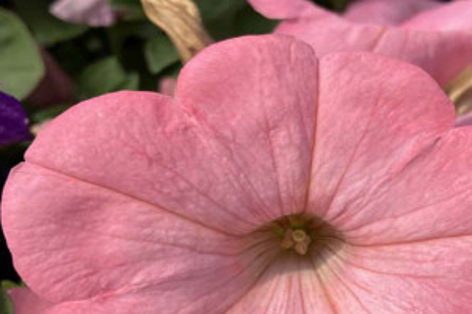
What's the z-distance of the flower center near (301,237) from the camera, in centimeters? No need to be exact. Looks like 19 cm.
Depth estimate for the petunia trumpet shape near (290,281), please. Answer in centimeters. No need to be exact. Looks like 18 cm.
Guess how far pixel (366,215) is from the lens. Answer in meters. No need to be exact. The depth is 0.18 m.
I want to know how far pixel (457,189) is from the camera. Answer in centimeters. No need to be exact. Maybe 17 cm.
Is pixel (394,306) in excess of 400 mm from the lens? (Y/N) N
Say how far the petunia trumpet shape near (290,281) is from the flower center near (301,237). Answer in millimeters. Roughly 6 mm in a straight line.
